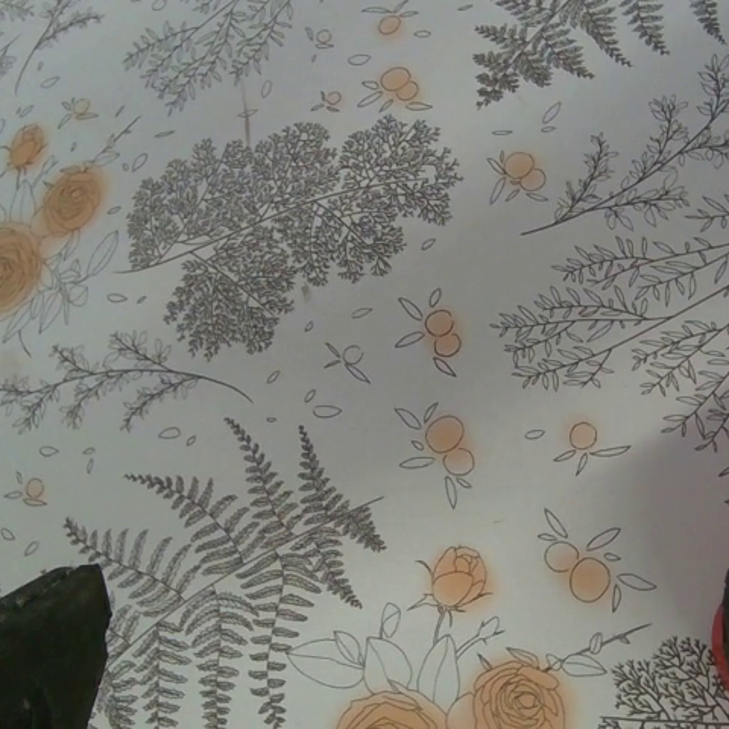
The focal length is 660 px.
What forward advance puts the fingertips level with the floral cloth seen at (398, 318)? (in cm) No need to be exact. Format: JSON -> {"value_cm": 14}
